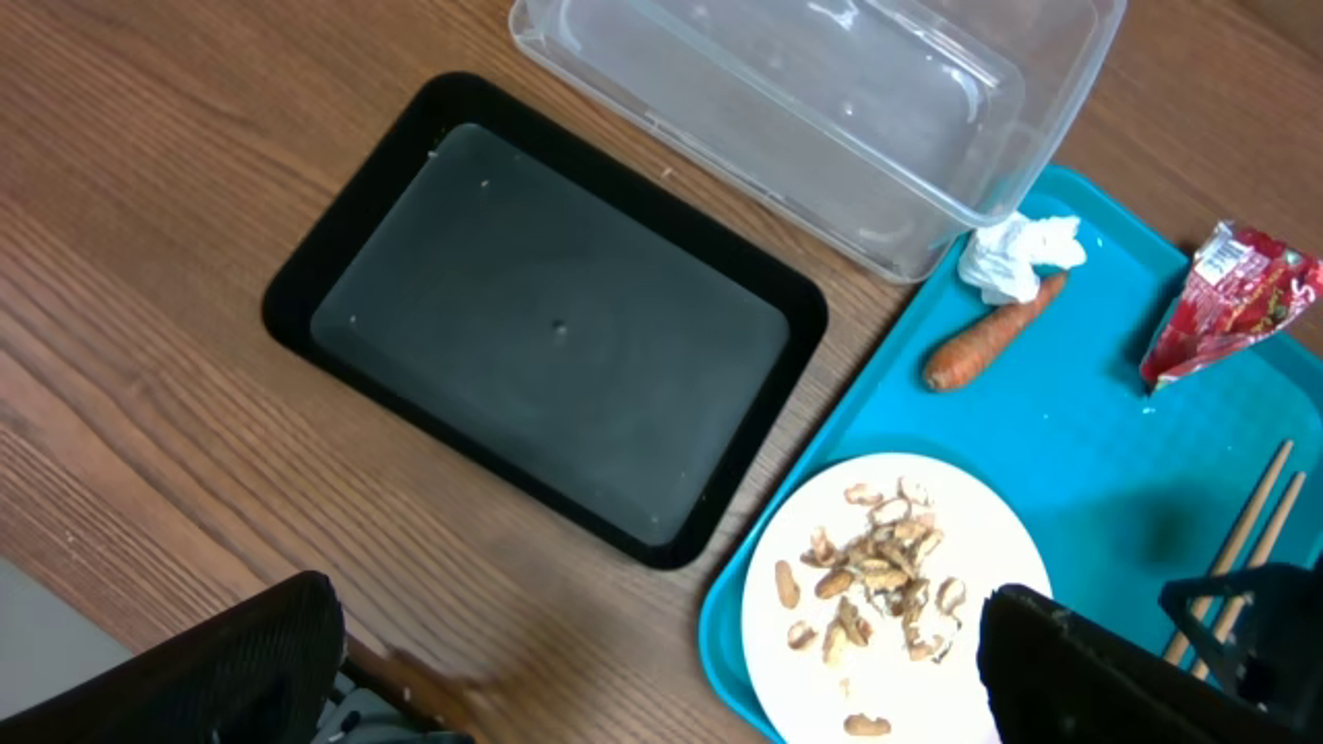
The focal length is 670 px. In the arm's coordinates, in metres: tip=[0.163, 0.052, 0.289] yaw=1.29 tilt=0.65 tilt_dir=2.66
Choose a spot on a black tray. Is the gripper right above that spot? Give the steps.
Black tray: at (507, 288)
Spot straight below the gripper: (584, 525)
Gap right in the image: about -0.049 m
Gap up in the image: about 0.138 m
Image right, in the arm's axes = (cos(yaw), sin(yaw)) = (cos(1.29), sin(1.29)) = (0.277, 0.961)
Image up, in the arm's axes = (-sin(yaw), cos(yaw)) = (-0.961, 0.277)
Move = gap right * image right + gap up * image up = -0.049 * (0.277, 0.961) + 0.138 * (-0.961, 0.277) = (-0.146, -0.009) m
New position = tip + move = (0.163, 0.052) + (-0.146, -0.009) = (0.017, 0.043) m
Length of the move = sqrt((-0.146)^2 + (-0.009)^2) = 0.146 m
Lined up (within 0.02 m)? 0.146 >= 0.02, so no
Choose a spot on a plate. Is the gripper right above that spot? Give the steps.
Plate: at (931, 695)
Spot straight below the gripper: (584, 525)
Gap right in the image: about 0.200 m
Gap up in the image: about -0.095 m
Image right, in the arm's axes = (cos(yaw), sin(yaw)) = (cos(1.29), sin(1.29)) = (0.277, 0.961)
Image up, in the arm's axes = (-sin(yaw), cos(yaw)) = (-0.961, 0.277)
Move = gap right * image right + gap up * image up = 0.200 * (0.277, 0.961) + (-0.095) * (-0.961, 0.277) = (0.147, 0.166) m
New position = tip + move = (0.163, 0.052) + (0.147, 0.166) = (0.310, 0.218) m
Length of the move = sqrt(0.147^2 + 0.166^2) = 0.222 m
Lined up (within 0.02 m)? 0.222 >= 0.02, so no
